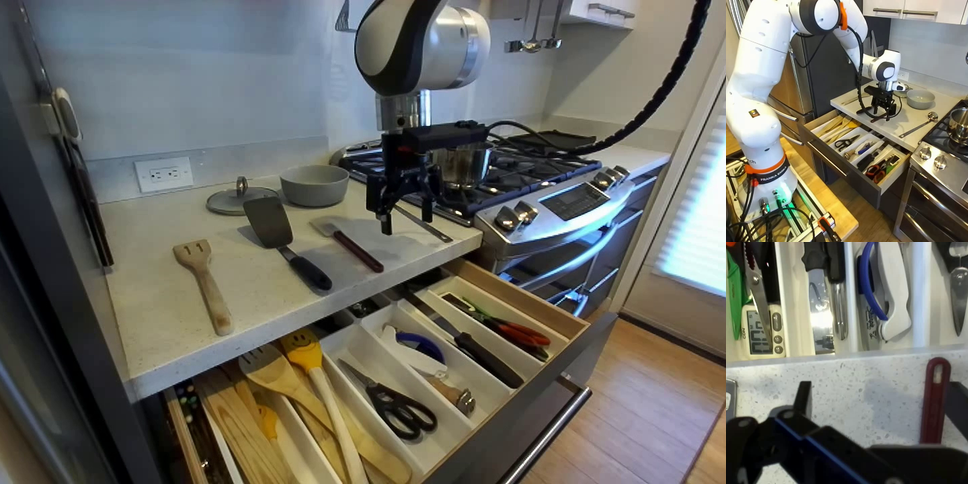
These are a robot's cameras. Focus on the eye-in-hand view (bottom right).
Say the depth of the handle at pixel [935, 403]. (Unit: centimetres)
23.0
If I'm looking through this camera, how far away is the spot at [960, 444]? (Unit: centimetres)
24.4
What's the z-distance of the spot at [902, 272] from the camera? (Unit: centimetres)
33.5
The spot at [897, 291] — depth? (Unit: centimetres)
34.2
Which of these is closer to the viewer: the spot at [877, 259] or the spot at [915, 403]?
spot at [915, 403]
